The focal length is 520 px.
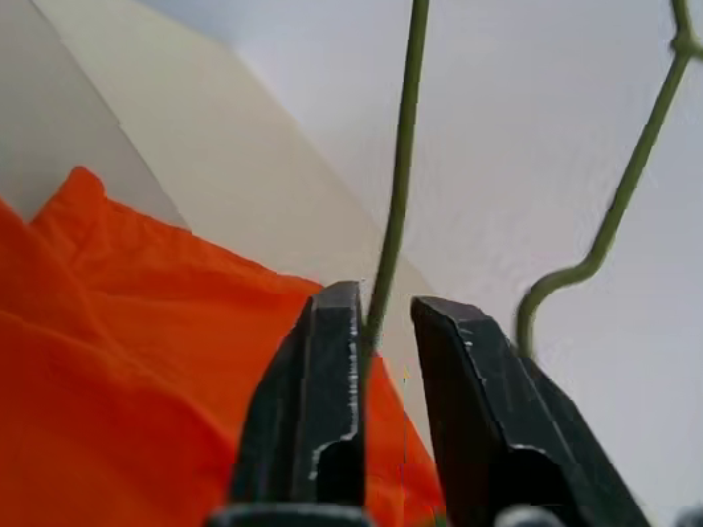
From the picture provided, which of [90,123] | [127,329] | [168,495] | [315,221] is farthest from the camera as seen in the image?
[315,221]

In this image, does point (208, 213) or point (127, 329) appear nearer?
point (127, 329)

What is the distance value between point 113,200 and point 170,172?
0.300 ft

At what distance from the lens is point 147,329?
0.275 meters

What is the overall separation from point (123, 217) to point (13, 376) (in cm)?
14.0

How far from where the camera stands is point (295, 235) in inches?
19.32

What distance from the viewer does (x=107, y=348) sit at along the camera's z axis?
0.225 m

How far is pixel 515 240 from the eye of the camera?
0.605 m

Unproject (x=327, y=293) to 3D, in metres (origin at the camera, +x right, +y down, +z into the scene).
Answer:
(-0.004, 0.005, 0.090)

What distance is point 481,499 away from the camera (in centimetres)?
6.5

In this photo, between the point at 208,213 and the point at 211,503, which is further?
the point at 208,213

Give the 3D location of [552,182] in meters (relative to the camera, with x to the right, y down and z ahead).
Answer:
(0.225, -0.091, 0.583)

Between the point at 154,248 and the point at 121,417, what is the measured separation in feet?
0.427

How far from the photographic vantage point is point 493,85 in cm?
60.4

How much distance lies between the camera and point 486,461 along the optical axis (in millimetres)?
63

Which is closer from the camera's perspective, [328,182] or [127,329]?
[127,329]

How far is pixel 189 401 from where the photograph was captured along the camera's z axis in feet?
0.700

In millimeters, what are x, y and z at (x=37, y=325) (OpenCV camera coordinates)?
(-128, 25, 212)

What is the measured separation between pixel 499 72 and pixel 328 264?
12.14 inches

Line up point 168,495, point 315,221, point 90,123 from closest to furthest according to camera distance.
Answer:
point 168,495
point 90,123
point 315,221

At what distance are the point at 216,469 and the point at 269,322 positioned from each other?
0.144m

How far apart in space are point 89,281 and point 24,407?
0.092m

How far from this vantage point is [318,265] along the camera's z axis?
0.478 metres
